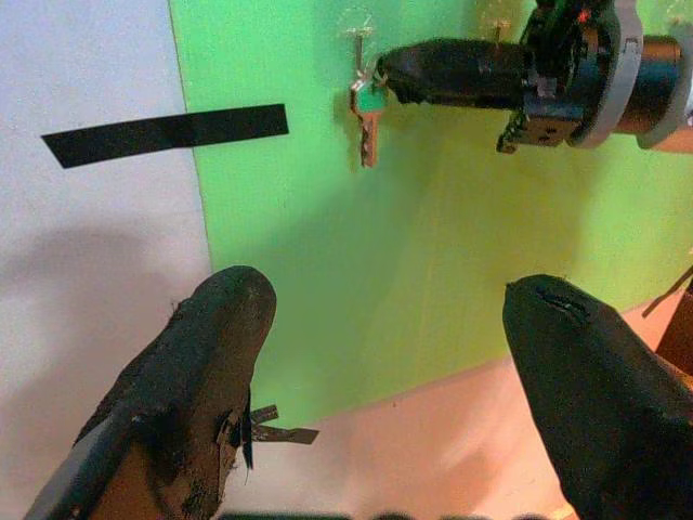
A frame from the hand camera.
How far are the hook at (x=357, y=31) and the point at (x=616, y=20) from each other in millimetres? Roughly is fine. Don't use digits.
One hundred twenty-three millimetres
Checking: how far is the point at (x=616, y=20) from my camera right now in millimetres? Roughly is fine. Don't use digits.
One hundred eighty-five millimetres
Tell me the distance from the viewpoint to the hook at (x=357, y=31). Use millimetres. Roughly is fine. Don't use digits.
Two hundred forty millimetres
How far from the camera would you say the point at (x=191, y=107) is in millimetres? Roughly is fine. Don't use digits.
Two hundred twenty-four millimetres
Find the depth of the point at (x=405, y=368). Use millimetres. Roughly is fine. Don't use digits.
Three hundred ninety-one millimetres
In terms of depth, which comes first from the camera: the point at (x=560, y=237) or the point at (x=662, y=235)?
The point at (x=560, y=237)
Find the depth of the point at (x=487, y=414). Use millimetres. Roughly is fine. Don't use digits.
Four hundred ninety-four millimetres
